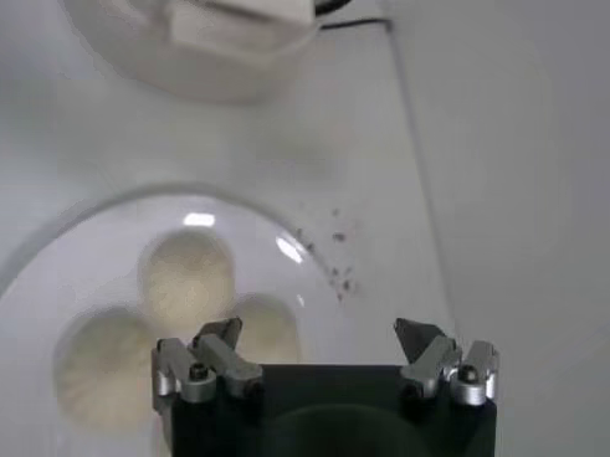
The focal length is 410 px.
Q1. What's the z-distance of pixel (x=261, y=298) from the camera?
A1. 15.9 inches

Q2. What's the z-distance of pixel (x=67, y=425) from the camera?
A2. 12.1 inches

Q3. What's the z-distance of pixel (x=9, y=327) from the camera?
A3. 11.6 inches

Q4. What's the z-distance of pixel (x=454, y=92) from the camera?
A4. 19.9 inches

Q5. What's the z-distance of pixel (x=22, y=32) from the camera?
A5. 14.8 inches

